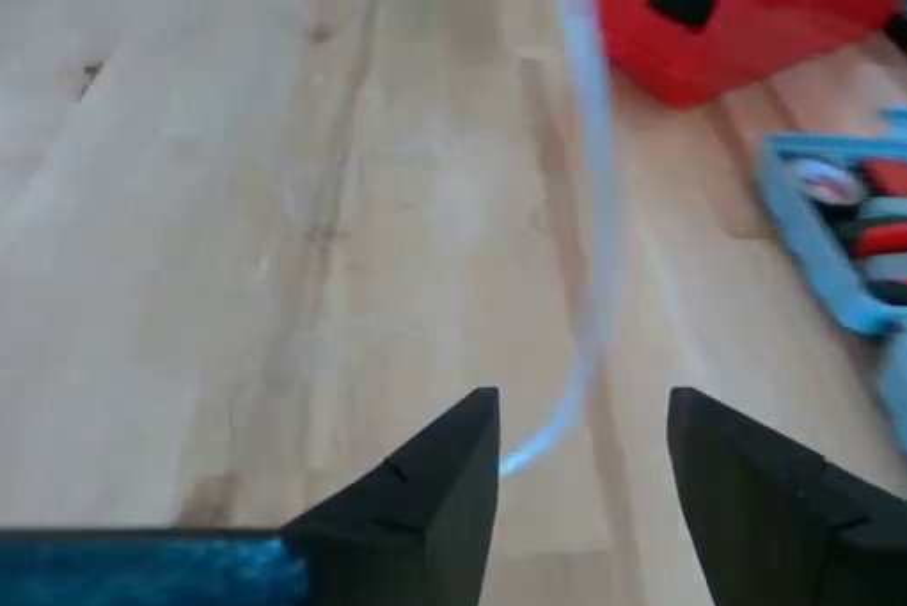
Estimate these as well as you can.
Q: Give the horizontal offset in the image from the fingertips to the red bin near (691, 47). Report lengths in centimetres.
A: 7.1 centimeters right, more or less.
Q: Looking down the gripper's axis, how far ahead of the tips is the red bin near (691, 47) (centimetres)?
A: Roughly 23.3 centimeters.
